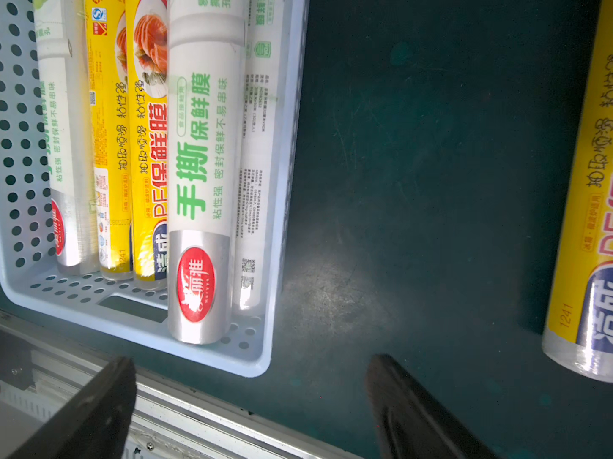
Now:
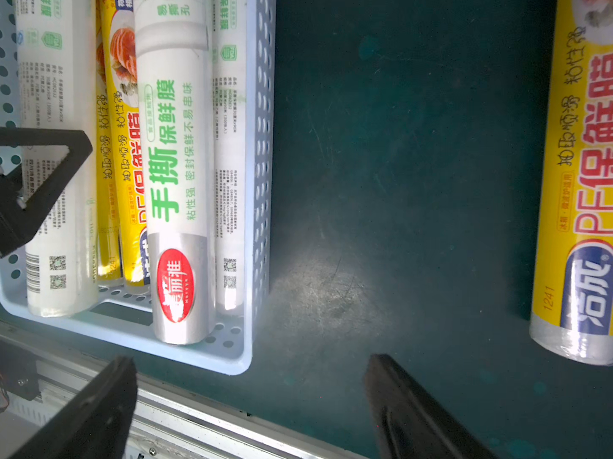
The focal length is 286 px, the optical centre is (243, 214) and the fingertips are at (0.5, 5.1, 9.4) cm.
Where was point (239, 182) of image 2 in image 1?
[263, 182]
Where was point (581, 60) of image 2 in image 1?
out of view
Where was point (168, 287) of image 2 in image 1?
[189, 286]
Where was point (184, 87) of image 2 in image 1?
[219, 83]
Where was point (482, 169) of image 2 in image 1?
[506, 184]
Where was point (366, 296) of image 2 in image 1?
[379, 302]
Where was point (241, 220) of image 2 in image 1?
[263, 221]
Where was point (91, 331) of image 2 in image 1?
[99, 325]
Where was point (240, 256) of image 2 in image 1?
[259, 257]
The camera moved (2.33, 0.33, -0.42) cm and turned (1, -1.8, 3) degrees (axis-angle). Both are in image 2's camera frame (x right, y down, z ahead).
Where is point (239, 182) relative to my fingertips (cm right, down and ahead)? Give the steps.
In image 1: (263, 182)
Lens distortion: small
Corrected for the turn = (263, 182) rotated by (-1, 1.8, -3) degrees = (270, 186)
Parallax in x = 270 − 239 = 31 px
Pixels from centre = 270 − 243 = 27 px
Depth = (focal length × move right − pixels from centre × move ahead) ÷ parallax = (286 × 2.33 − 27 × (-0.42)) ÷ 31 = (666.38 − (-11.34)) ÷ 31 = 677.72 ÷ 31 = 21.9 cm
Right of the camera ≈ -0.4 cm
Down from the camera ≈ -2.3 cm
From the fingertips = (right, down, depth) − fingertips = (-0.4, -2.3, 21.9) − (0.5, 5.1, 9.4) = (-0.9, -7.4, 12.5) cm
Between the fingers? no
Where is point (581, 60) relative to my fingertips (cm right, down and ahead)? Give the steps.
In image 1: out of view, so can't triangulate
Depth ≈ 15.4 cm
Right of the camera ≈ 18.3 cm
Down from the camera ≈ -7.8 cm
From the fingertips = (right, down, depth) − fingertips = (18.3, -7.8, 15.4) − (0.5, 5.1, 9.4) = (17.8, -12.9, 6.0) cm
Between the fingers? no
